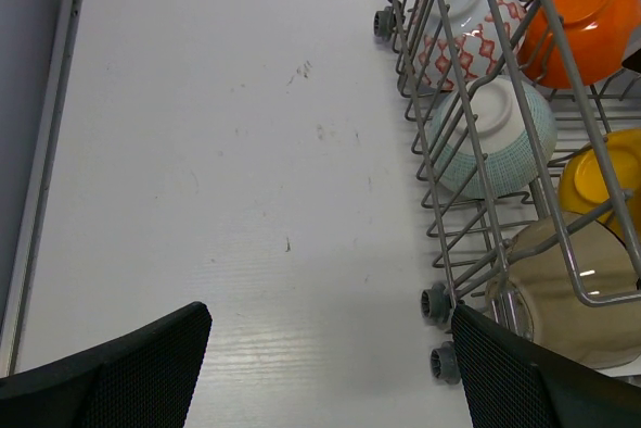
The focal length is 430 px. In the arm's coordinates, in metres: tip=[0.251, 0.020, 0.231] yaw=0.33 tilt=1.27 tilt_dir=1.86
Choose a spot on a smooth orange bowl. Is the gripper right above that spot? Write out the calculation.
Smooth orange bowl: pixel (599, 25)
Going straight down, the gripper lands at: (309, 383)
Gap right in the picture ≈ 0.244 m
Gap up in the picture ≈ 0.303 m
Picture right, in the arm's axes = (cos(yaw), sin(yaw)) = (cos(0.33), sin(0.33)) = (0.946, 0.324)
Picture up, in the arm's axes = (-sin(yaw), cos(yaw)) = (-0.324, 0.946)
Move = gap right × picture right + gap up × picture up = 0.244 × (0.946, 0.324) + 0.303 × (-0.324, 0.946) = (0.133, 0.366) m
Target = tip + move = (0.251, 0.020) + (0.133, 0.366) = (0.384, 0.386) m
Distance to move = √(0.133² + 0.366²) = 0.389 m
Lined up (within 0.02 m)? 0.389 ≥ 0.02, so no
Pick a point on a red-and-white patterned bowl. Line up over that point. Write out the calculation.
Red-and-white patterned bowl: pixel (475, 37)
Going straight down, the gripper lands at: (309, 383)
Gap right in the picture ≈ 0.131 m
Gap up in the picture ≈ 0.286 m
Picture right, in the arm's axes = (cos(yaw), sin(yaw)) = (cos(0.33), sin(0.33)) = (0.946, 0.324)
Picture up, in the arm's axes = (-sin(yaw), cos(yaw)) = (-0.324, 0.946)
Move = gap right × picture right + gap up × picture up = 0.131 × (0.946, 0.324) + 0.286 × (-0.324, 0.946) = (0.031, 0.313) m
Target = tip + move = (0.251, 0.020) + (0.031, 0.313) = (0.282, 0.333) m
Distance to move = √(0.031² + 0.313²) = 0.315 m
Lined up before the move (within 0.02 m)? 0.315 ≥ 0.02, so no
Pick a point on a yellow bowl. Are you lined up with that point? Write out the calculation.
Yellow bowl: pixel (635, 150)
Going straight down, the gripper lands at: (309, 383)
Gap right in the picture ≈ 0.243 m
Gap up in the picture ≈ 0.167 m
Picture right, in the arm's axes = (cos(yaw), sin(yaw)) = (cos(0.33), sin(0.33)) = (0.946, 0.324)
Picture up, in the arm's axes = (-sin(yaw), cos(yaw)) = (-0.324, 0.946)
Move = gap right × picture right + gap up × picture up = 0.243 × (0.946, 0.324) + 0.167 × (-0.324, 0.946) = (0.176, 0.237) m
Target = tip + move = (0.251, 0.020) + (0.176, 0.237) = (0.427, 0.257) m
Distance to move = √(0.176² + 0.237²) = 0.295 m
Lined up (within 0.02 m)? 0.295 ≥ 0.02, so no
